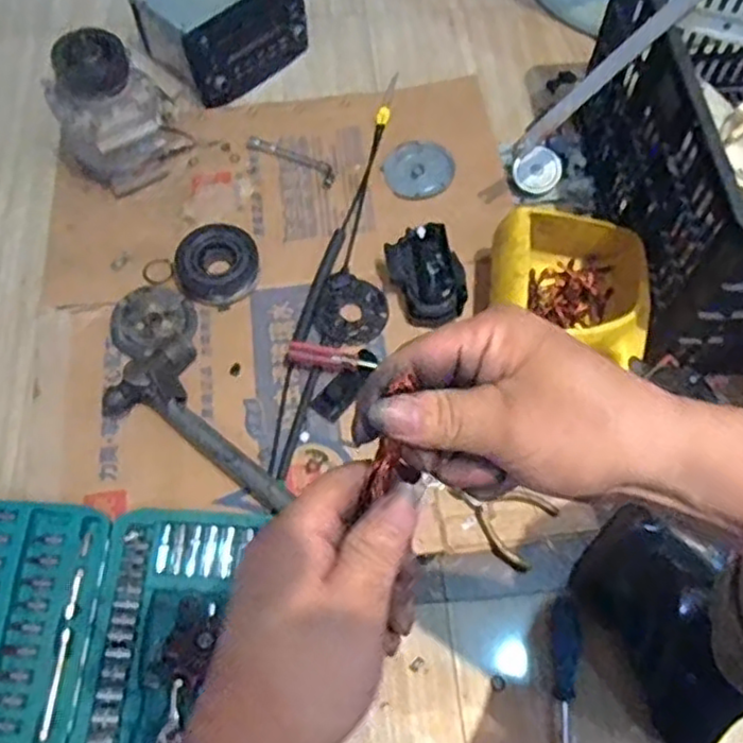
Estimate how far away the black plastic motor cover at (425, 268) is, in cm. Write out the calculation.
Edge pixels: (407, 229), (448, 322)
Real span ≈ 12.6 cm
Span in the image = √((448 − 407)² + (322 − 229)²) = 102 px
Focal length ≈ 720 px
Distance from the camera = focal length × real span / span in the image = 720 × 12.6 / 102 = 88.9 cm
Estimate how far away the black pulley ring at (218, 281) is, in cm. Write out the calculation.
Edge pixels: (173, 263), (259, 263)
Real span ≈ 11.1 cm
Span in the image = 259 − 173 = 86 px
Distance from the camera = focal length × real span / span in the image = 720 × 11.1 / 86 = 92.9 cm
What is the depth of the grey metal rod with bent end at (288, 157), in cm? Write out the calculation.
Edge pixels: (250, 137), (335, 179)
Real span ≈ 13.5 cm
Span in the image = √((335 − 250)² + (179 − 137)²) = 95 px
Distance from the camera = focal length × real span / span in the image = 720 × 13.5 / 95 = 102.3 cm
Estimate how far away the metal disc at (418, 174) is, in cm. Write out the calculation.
Edge pixels: (381, 169), (455, 169)
Real span ≈ 10.4 cm
Span in the image = 455 − 381 = 74 px
Distance from the camera = focal length × real span / span in the image = 720 × 10.4 / 74 = 101.2 cm
